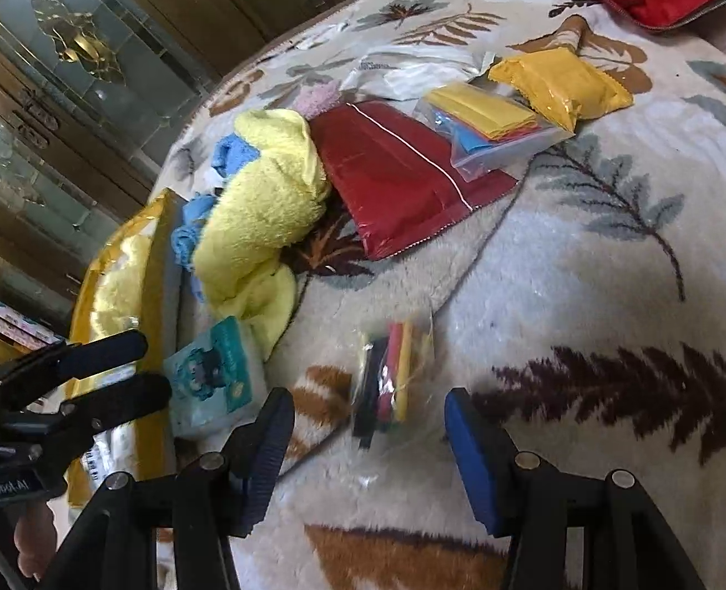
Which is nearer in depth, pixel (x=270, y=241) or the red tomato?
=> red tomato not found
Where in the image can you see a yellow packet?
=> (x=562, y=82)
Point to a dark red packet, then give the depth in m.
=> (x=401, y=174), 0.16m
